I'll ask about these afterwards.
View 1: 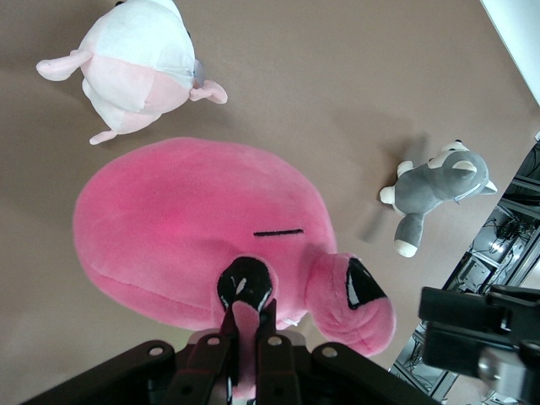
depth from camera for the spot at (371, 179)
Approximately 28.3 inches

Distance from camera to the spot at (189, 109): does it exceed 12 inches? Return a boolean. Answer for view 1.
True

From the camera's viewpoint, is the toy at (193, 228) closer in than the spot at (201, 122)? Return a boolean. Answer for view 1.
True

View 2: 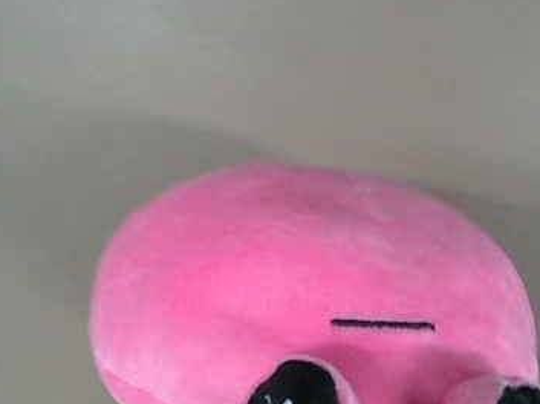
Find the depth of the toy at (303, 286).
Approximately 8.5 inches

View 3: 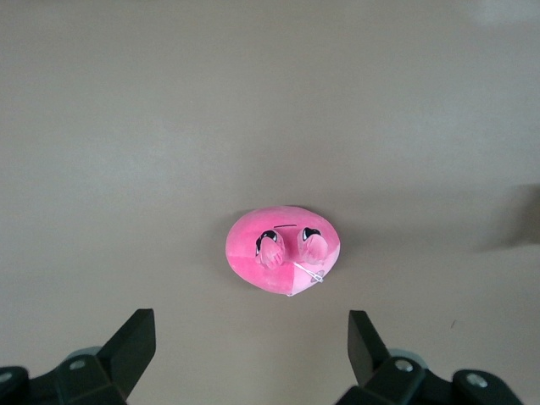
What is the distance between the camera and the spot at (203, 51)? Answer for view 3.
Approximately 23.8 inches

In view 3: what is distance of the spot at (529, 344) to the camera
Approximately 25.9 inches

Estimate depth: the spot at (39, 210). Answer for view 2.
Approximately 17.7 inches

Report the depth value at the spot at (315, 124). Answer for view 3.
Approximately 24.4 inches

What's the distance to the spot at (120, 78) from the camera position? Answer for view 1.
Approximately 11.3 inches

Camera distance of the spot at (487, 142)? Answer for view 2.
Approximately 16.1 inches

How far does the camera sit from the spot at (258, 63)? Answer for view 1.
Approximately 19.6 inches

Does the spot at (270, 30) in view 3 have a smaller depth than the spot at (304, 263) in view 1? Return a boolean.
False

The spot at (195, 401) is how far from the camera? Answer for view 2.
Approximately 7.8 inches

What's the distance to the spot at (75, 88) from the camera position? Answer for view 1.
Approximately 15.8 inches

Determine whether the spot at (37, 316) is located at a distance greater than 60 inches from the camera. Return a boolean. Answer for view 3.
False

